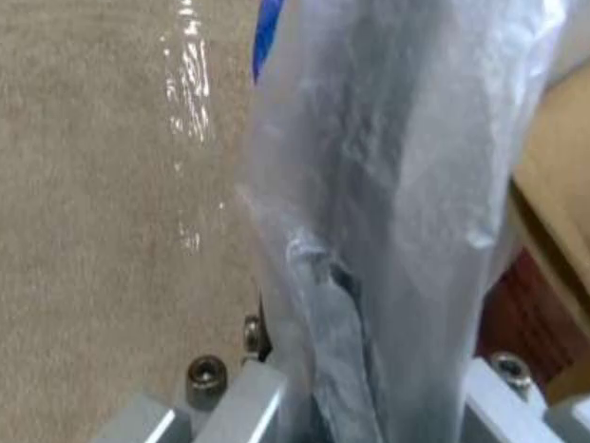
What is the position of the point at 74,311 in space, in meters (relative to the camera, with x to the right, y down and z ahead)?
(-0.180, 0.055, 0.371)

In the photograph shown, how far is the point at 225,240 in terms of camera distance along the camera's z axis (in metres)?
0.427

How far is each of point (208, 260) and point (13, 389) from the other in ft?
0.559

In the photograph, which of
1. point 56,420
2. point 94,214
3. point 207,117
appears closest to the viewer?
point 56,420

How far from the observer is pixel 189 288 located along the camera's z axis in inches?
15.97

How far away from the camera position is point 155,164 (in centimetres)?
42.3

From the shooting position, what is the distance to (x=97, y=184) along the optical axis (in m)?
0.402

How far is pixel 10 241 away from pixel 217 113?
20.0 centimetres

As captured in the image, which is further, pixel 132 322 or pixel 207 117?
pixel 207 117

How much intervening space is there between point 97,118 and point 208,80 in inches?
4.32

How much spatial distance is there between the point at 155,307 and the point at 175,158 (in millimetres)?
107

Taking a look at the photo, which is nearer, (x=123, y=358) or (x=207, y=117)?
(x=123, y=358)

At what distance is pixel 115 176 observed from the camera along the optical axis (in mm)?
409

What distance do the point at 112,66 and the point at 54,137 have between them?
75 mm

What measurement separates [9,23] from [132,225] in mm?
179

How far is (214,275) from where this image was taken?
0.415 metres

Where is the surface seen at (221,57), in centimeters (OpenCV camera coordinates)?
(-7.5, -12.5, 47.2)

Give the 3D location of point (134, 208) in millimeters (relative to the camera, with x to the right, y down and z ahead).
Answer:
(-143, -9, 407)

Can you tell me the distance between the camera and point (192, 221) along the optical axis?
421 millimetres

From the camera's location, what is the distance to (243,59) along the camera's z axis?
1.578 ft

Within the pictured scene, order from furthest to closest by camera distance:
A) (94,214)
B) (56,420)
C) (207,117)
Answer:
(207,117) → (94,214) → (56,420)

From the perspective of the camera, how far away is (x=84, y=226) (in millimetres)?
389

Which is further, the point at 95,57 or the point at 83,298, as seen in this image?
the point at 95,57
